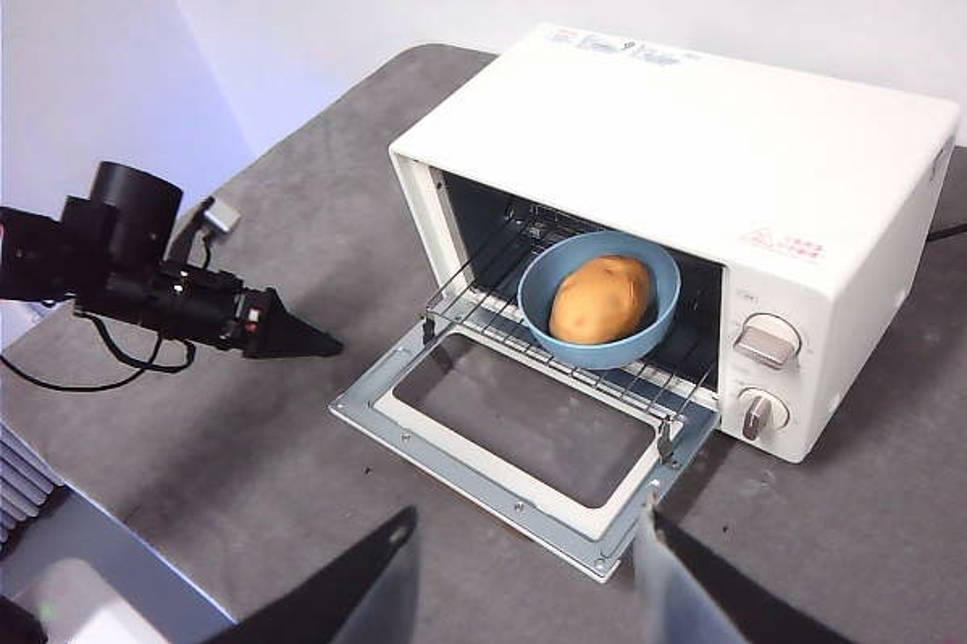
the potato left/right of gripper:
Right.
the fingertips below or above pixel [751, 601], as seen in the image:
Above.
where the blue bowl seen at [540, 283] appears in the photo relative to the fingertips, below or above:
Above.
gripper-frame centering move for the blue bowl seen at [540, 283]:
Right: 9 mm / down: 56 mm.
